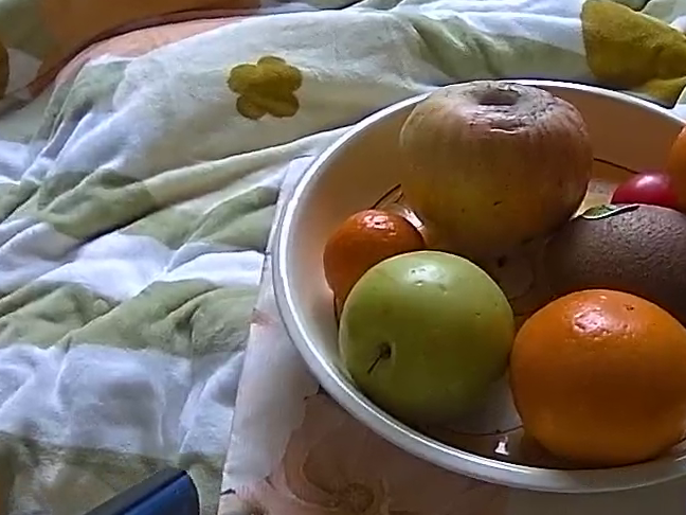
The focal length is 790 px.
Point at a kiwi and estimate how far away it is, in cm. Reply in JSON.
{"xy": [641, 259], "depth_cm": 25.4}
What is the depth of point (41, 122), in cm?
68.4
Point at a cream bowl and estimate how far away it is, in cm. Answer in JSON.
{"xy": [303, 319], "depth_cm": 24.8}
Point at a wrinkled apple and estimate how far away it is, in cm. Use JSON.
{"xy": [498, 164], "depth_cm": 26.0}
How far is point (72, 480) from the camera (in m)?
0.453
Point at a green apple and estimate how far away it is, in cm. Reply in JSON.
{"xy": [426, 319], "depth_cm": 22.6}
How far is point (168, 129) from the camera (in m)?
0.621
